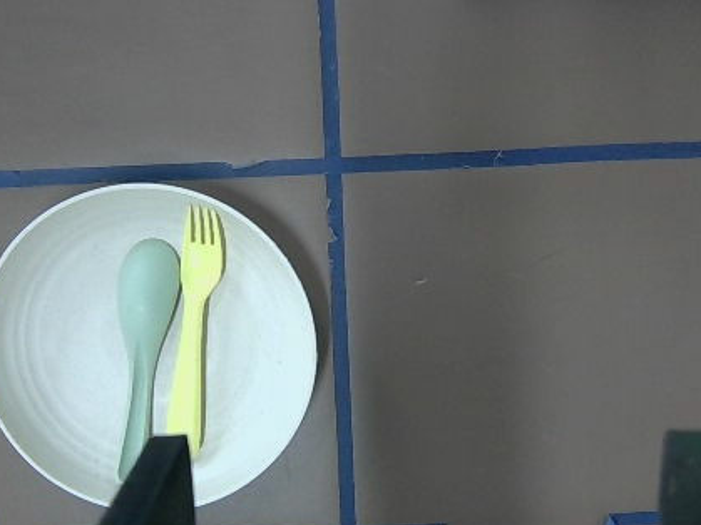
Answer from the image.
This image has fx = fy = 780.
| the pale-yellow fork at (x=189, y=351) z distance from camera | 47.3 cm |
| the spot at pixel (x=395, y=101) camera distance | 46.1 cm |
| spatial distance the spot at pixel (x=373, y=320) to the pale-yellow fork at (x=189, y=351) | 11.3 cm |
